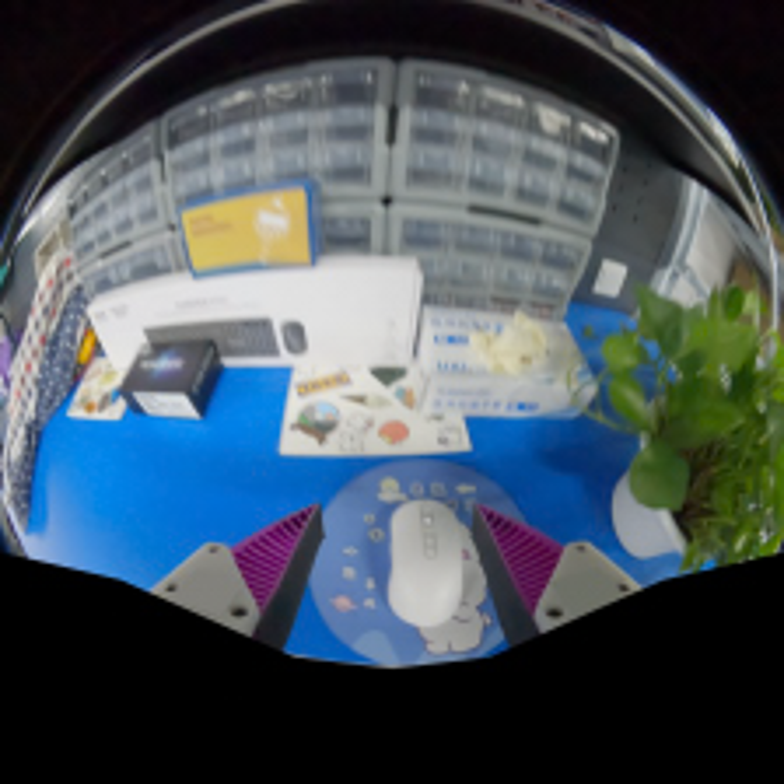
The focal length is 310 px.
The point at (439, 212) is 18.8 cm above the table.
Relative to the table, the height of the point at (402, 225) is 16.9 cm.
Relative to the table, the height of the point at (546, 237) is 18.0 cm.
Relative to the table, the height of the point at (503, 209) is 20.4 cm.
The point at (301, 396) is 0.0 cm above the table.
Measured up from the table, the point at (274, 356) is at 2.0 cm.
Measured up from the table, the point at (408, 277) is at 13.2 cm.
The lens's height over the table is 28.5 cm.
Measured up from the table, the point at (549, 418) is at 0.0 cm.
